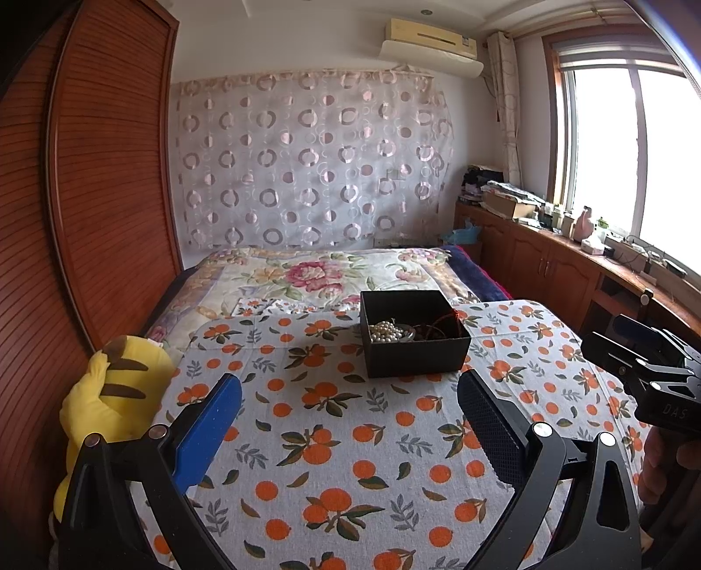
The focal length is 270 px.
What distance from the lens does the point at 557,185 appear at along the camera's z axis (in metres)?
1.445

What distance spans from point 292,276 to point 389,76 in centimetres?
181.4

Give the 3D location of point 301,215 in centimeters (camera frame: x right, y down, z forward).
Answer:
(-38.9, -66.5, 207.4)

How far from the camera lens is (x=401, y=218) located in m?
2.190

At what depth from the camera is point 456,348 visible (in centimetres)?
30.9

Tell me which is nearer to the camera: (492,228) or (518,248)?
(518,248)

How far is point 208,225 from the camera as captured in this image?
1.958 m

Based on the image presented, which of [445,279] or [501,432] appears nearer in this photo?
[501,432]

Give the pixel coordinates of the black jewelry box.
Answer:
(414,336)

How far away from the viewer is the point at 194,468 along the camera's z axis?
61 mm

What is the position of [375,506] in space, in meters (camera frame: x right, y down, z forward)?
(0.022, 0.180, 0.182)

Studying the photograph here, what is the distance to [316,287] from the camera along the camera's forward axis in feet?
3.745

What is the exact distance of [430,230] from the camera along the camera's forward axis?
2.263 m

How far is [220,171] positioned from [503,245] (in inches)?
86.69

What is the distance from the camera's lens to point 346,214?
2.135 meters

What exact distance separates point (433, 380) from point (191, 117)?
7.781ft

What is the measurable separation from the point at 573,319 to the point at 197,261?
2765 mm

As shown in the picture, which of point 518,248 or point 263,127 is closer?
point 518,248
